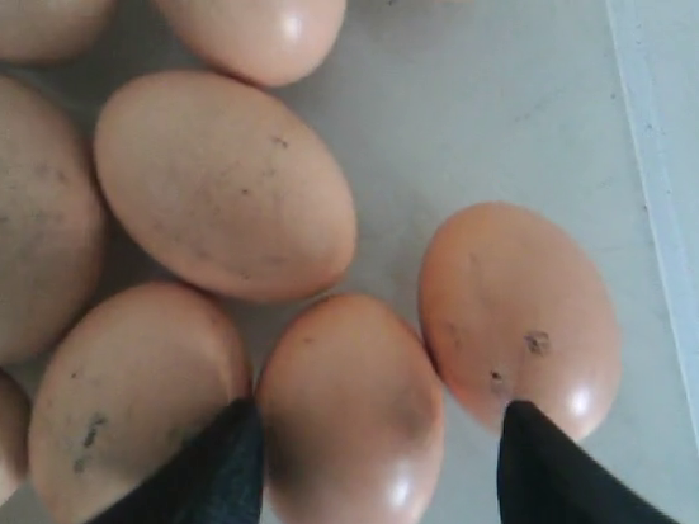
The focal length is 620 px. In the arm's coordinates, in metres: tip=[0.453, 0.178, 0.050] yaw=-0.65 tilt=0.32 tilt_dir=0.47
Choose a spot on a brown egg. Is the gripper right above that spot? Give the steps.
Brown egg: at (353, 425)
Going straight down, the gripper lands at: (381, 435)
Offset right in the picture ≈ -0.006 m
Offset up in the picture ≈ 0.002 m
Picture right, in the arm's axes = (cos(yaw), sin(yaw)) = (cos(-0.65), sin(-0.65)) = (0.796, -0.605)
Picture up, in the arm's axes = (-sin(yaw), cos(yaw)) = (0.605, 0.796)
Move = offset right · picture right + offset up · picture up = -0.006 · (0.796, -0.605) + 0.002 · (0.605, 0.796) = (-0.004, 0.005) m
Target = tip + move = (0.453, 0.178) + (-0.004, 0.005) = (0.449, 0.183) m
Distance to move = √((-0.004)² + 0.005²) = 0.006 m
Lined up (within 0.02 m)? 0.006 < 0.02, so yes
